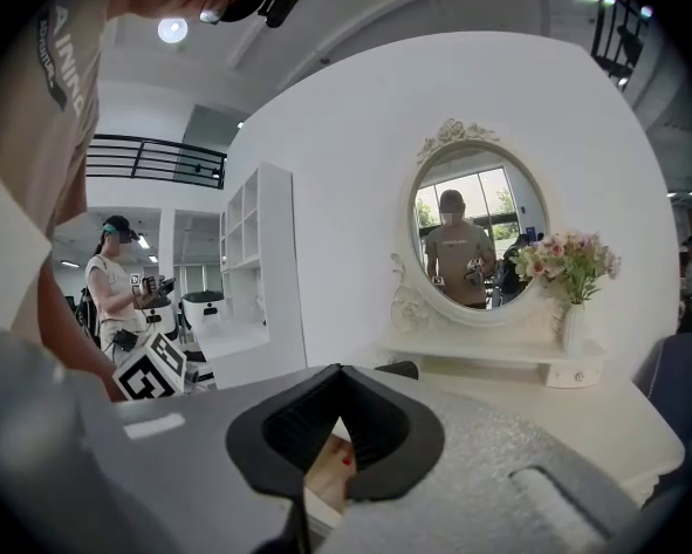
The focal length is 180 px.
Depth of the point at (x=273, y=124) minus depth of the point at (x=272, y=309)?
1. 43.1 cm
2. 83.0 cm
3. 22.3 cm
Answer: 1. 43.1 cm
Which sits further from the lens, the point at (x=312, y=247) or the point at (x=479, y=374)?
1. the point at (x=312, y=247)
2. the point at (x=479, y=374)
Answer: 1. the point at (x=312, y=247)
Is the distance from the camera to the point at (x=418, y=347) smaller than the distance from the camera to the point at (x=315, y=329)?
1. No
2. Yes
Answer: 2. Yes
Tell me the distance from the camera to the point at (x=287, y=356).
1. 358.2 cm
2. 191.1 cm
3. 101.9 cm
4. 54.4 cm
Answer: 3. 101.9 cm
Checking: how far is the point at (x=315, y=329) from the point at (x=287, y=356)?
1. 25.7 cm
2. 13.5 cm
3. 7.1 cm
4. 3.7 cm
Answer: 1. 25.7 cm
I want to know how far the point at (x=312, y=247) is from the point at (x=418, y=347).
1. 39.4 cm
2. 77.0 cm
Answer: 2. 77.0 cm
